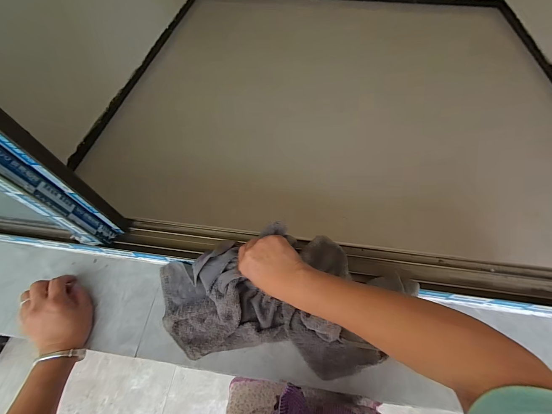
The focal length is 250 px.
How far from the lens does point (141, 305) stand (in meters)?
0.414

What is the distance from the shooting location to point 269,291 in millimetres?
328

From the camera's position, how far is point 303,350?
371 millimetres

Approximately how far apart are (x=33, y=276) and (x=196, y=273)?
0.316m

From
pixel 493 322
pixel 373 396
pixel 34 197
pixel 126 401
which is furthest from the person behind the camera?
pixel 126 401

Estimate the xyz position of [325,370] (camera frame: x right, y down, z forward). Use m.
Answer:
(0.073, 0.243, 0.366)

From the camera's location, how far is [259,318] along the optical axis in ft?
1.281

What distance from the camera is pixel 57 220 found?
36.2cm

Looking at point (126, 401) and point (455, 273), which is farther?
point (126, 401)

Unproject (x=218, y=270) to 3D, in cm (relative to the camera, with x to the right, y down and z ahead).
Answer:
(-9.2, 10.2, 39.5)

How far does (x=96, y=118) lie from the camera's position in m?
1.955

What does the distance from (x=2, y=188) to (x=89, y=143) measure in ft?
6.445

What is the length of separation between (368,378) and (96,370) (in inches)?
55.36

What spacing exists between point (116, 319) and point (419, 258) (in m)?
0.523

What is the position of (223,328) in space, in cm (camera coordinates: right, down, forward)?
(-8.0, 18.7, 37.8)

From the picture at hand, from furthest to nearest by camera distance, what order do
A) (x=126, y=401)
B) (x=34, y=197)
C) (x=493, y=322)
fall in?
(x=126, y=401), (x=493, y=322), (x=34, y=197)

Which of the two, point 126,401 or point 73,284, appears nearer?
point 73,284

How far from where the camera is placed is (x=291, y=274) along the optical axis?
1.043 ft

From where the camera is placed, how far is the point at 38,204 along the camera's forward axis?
1.093ft

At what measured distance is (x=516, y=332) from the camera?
38.6 cm

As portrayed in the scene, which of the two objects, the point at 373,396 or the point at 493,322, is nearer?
the point at 373,396

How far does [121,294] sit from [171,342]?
0.122 m

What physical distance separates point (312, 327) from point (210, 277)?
172 mm
